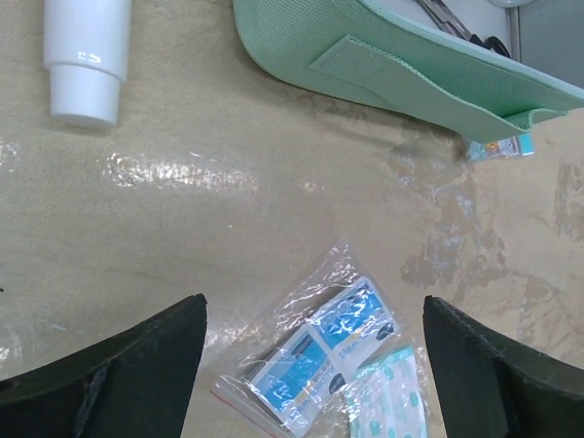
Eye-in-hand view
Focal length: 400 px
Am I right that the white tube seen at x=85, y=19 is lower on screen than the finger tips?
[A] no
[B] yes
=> A
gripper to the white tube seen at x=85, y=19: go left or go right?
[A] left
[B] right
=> A
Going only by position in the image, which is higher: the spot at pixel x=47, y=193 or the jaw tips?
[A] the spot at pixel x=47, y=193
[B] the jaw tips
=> A
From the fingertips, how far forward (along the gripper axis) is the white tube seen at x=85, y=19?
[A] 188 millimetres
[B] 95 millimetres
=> B
